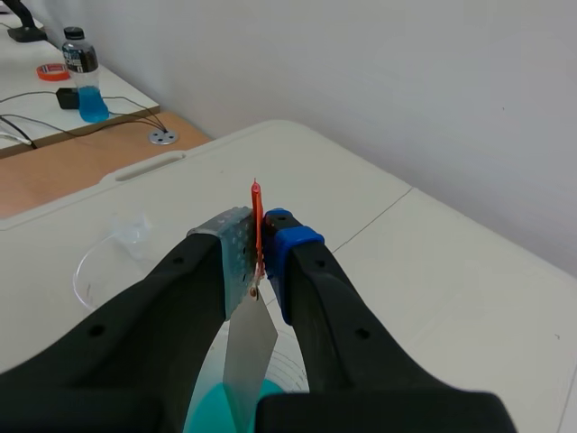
Question: From the camera's point of view, how much farther is the spot at pixel column 132, row 59 than the spot at pixel column 539, row 235?
(1) 0.535 m
(2) 0.319 m
Answer: 1

Question: Taking depth into account, what's the distance between the spot at pixel column 330, row 218 and the spot at pixel column 124, row 270?
(1) 0.531 m
(2) 0.121 m
(3) 0.254 m
(4) 1.111 m
Answer: 3

Question: Distance from camera: which is greater, the spot at pixel column 112, row 67 or the spot at pixel column 330, row 218?
(1) the spot at pixel column 330, row 218
(2) the spot at pixel column 112, row 67
Answer: 2

